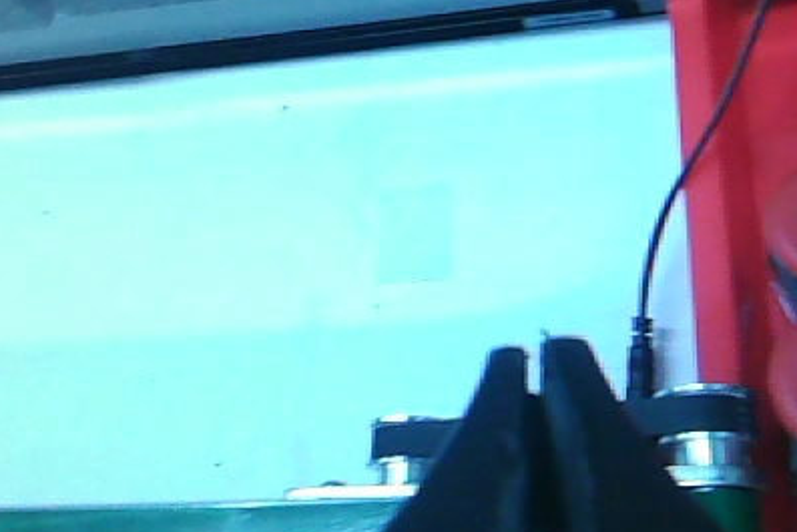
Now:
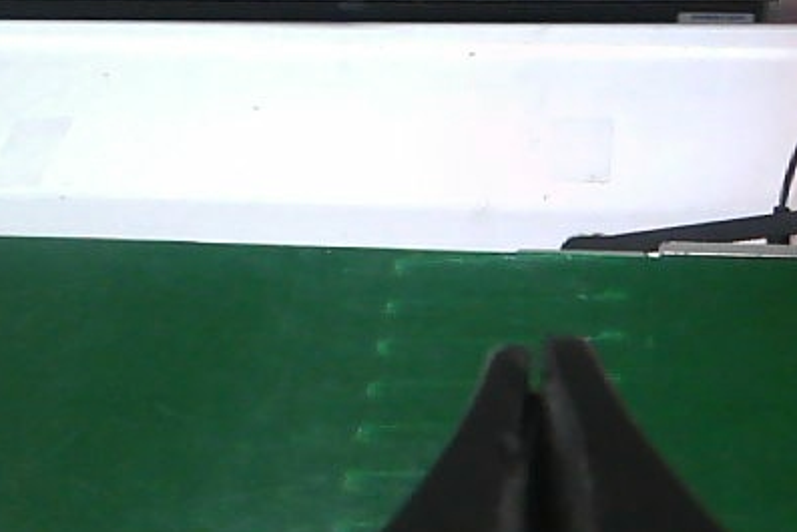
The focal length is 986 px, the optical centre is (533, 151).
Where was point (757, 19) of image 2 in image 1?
[619, 13]
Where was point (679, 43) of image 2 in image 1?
[527, 63]
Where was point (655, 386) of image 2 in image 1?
out of view
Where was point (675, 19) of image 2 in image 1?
[522, 26]
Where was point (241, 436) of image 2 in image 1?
out of view
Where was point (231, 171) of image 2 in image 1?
[16, 316]
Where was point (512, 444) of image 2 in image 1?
on the gripper
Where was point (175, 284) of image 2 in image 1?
out of view
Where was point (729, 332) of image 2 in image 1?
out of view
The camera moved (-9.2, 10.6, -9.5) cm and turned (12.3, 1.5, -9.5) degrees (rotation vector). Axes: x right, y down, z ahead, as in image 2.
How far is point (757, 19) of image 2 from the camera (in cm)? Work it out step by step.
In image 1: (619, 13)
Lens distortion: small
Corrected for the turn = (619, 13) rotated by (-12.3, -1.5, 9.5) degrees = (597, 239)
Parallax in y = 239 − 19 = 220 px
Pixels from centre = 239 − 151 = 88 px
Depth = (focal length × move down − pixels from centre × move ahead) / parallax = (986 × 10.6 − 88 × (-9.5)) / 220 = (10451.6 − (-836)) / 220 = 11287.6 / 220 = 51.3 cm
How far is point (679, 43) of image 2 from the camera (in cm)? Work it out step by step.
In image 1: (527, 63)
Lens distortion: small
Corrected for the turn = (527, 63) rotated by (-12.3, -1.5, 9.5) degrees = (498, 273)
Parallax in y = 273 − 43 = 230 px
Pixels from centre = 273 − 151 = 122 px
Depth = (focal length × move down − pixels from centre × move ahead) / parallax = (986 × 10.6 − 122 × (-9.5)) / 230 = (10451.6 − (-1159)) / 230 = 11610.6 / 230 = 50.5 cm
